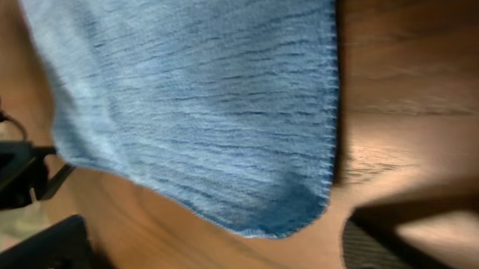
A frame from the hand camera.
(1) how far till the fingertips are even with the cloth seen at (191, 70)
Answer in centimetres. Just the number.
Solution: 4.7
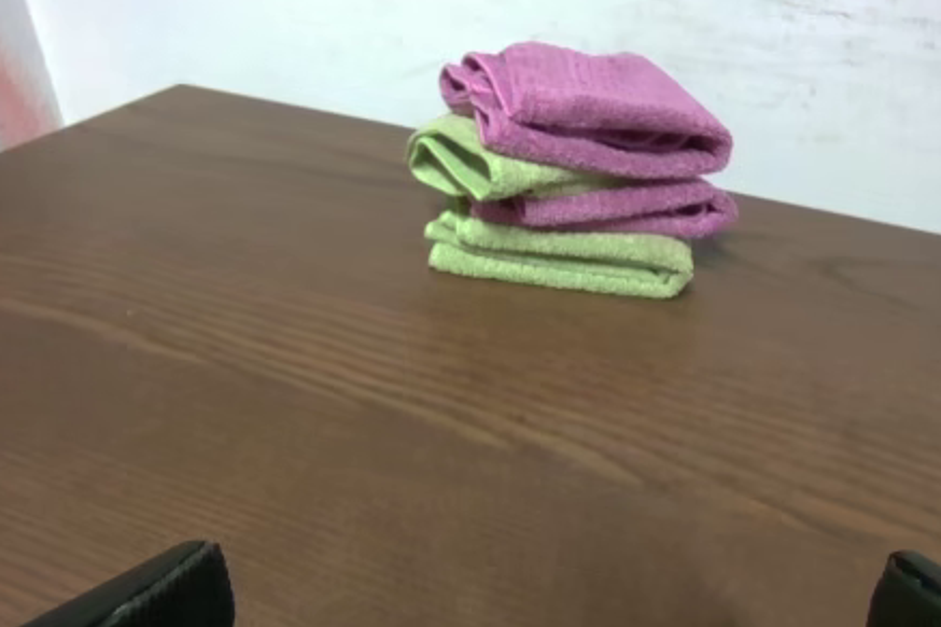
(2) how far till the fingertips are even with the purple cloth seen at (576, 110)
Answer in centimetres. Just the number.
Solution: 31.0
